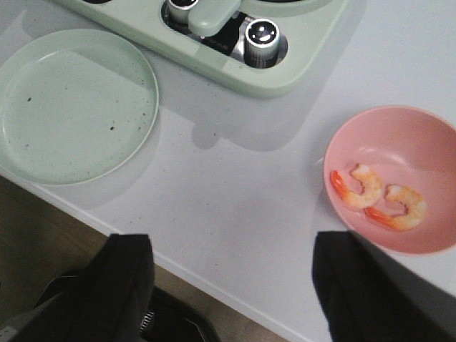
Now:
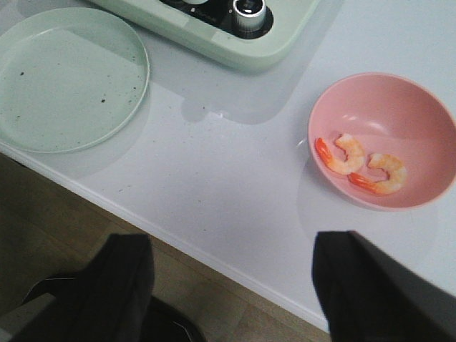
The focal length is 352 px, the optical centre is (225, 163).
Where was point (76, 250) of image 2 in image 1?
[89, 246]
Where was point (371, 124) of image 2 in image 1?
[389, 154]
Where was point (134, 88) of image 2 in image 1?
[144, 114]
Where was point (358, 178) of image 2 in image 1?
[375, 213]
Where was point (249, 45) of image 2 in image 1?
[261, 75]
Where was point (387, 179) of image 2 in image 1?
[405, 213]
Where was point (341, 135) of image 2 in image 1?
[357, 166]
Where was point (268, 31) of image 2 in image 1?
[281, 59]
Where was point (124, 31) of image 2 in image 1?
[133, 54]
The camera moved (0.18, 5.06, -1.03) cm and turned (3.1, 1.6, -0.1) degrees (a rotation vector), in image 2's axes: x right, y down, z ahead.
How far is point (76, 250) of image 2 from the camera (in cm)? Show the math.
Same point in image 1: (89, 246)
Lens distortion: small
With the camera's turn undone = (89, 246) rotated by (-3.1, -1.6, 0.1) degrees = (75, 267)
Shift in y = 267 − 250 = 17 px
Pixels from centre = 267 − 163 = 104 px
Depth = (focal length × move down − pixels from centre × move ahead) / shift = (352 × 5.06 − 104 × (-1.03)) / 17 = (1781.12 − (-107.12)) / 17 = 1888.24 / 17 = 111.1 cm
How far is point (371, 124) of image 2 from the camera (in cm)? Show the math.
Same point in image 1: (389, 154)
Lens distortion: small
With the camera's turn undone = (389, 154) rotated by (-3.1, -1.6, 0.1) degrees = (377, 173)
Shift in y = 173 − 124 = 49 px
Pixels from centre = 173 − 163 = 10 px
Depth = (focal length × move down − pixels from centre × move ahead) / shift = (352 × 5.06 − 10 × (-1.03)) / 49 = (1781.12 − (-10.3)) / 49 = 1791.42 / 49 = 36.6 cm
